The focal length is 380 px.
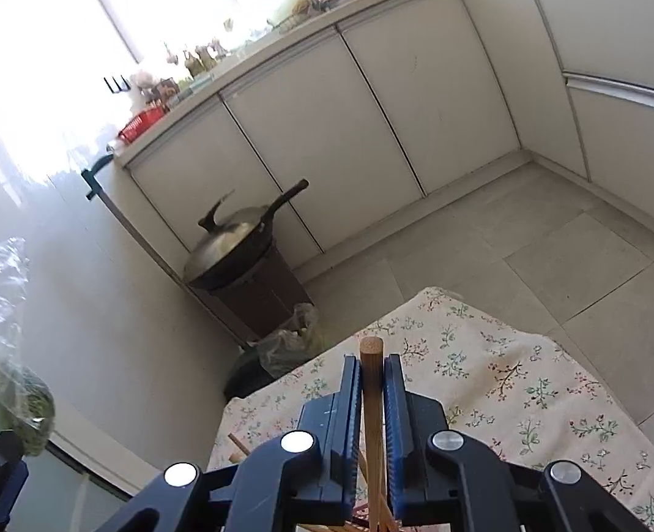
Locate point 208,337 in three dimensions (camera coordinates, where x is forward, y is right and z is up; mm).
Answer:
(1152, -381, -222)

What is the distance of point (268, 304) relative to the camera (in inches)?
43.23

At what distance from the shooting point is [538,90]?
33.54 inches

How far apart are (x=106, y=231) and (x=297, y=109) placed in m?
0.66

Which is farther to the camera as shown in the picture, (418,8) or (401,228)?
(401,228)

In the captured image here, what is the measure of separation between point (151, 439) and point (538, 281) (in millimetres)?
985

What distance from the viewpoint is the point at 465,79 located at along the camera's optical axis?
1.05 meters

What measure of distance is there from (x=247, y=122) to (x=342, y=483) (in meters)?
1.16

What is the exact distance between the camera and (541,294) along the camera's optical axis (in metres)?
0.79

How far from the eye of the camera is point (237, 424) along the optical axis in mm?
616

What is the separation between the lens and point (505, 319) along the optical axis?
31.50 inches

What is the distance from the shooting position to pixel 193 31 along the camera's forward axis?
56.77 inches

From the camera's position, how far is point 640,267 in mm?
654

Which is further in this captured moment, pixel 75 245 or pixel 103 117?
pixel 103 117

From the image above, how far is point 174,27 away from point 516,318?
1843mm

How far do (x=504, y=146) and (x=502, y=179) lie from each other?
0.13 metres

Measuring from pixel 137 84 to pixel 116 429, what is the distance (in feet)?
4.75

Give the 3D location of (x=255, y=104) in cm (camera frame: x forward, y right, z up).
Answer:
(106.7, -22.9, 49.1)

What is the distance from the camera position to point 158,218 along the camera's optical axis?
120.1 centimetres

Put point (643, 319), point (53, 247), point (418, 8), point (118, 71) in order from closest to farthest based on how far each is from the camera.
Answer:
point (643, 319) → point (53, 247) → point (418, 8) → point (118, 71)

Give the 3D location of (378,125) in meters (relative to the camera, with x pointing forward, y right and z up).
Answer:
(1.126, 0.154, 0.445)

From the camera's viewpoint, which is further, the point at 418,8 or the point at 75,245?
the point at 418,8

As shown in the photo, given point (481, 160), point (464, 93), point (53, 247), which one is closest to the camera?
point (53, 247)
